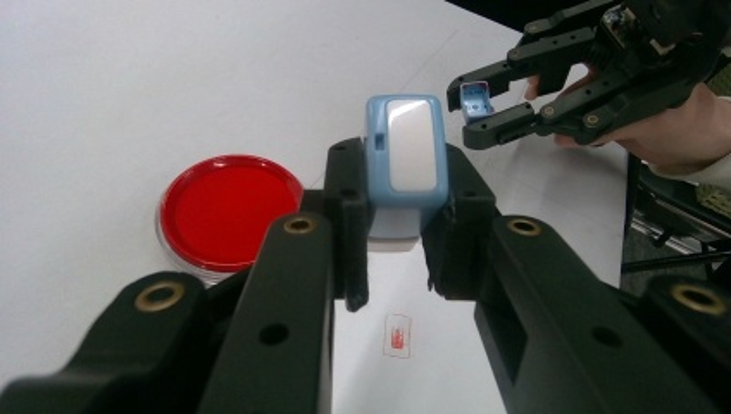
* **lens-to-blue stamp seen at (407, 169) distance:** 8.9 centimetres
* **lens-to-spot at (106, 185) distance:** 20.9 centimetres
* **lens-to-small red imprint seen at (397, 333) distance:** 18.9 centimetres
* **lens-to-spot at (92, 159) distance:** 21.8 centimetres
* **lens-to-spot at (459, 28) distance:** 42.3 centimetres
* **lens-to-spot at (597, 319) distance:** 5.4 centimetres
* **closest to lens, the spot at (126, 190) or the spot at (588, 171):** the spot at (126, 190)
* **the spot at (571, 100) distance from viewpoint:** 20.6 centimetres
